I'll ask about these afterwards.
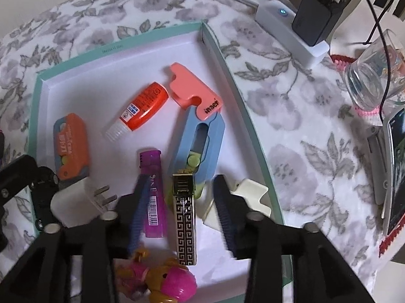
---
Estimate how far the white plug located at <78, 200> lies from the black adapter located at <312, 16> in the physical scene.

Close to 30.4 centimeters.

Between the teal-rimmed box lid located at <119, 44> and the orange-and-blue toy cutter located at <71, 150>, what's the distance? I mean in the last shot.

Somewhere around 13.5 centimeters.

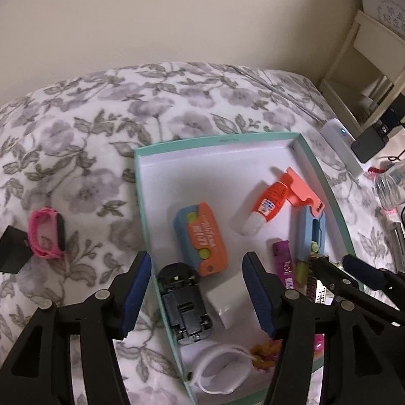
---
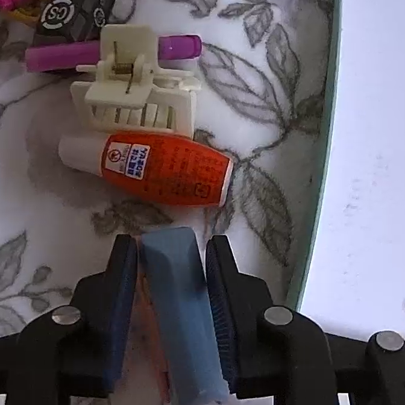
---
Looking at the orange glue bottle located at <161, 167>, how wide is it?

Close to 2.6 centimeters.

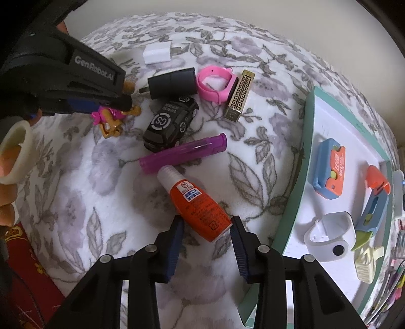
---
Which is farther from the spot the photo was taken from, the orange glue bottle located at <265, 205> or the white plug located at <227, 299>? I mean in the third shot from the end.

The orange glue bottle is further away.

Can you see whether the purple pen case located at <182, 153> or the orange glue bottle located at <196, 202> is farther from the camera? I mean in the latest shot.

The purple pen case, it's more distant.

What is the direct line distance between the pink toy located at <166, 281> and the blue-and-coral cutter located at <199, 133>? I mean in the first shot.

They're about 13.1 centimeters apart.

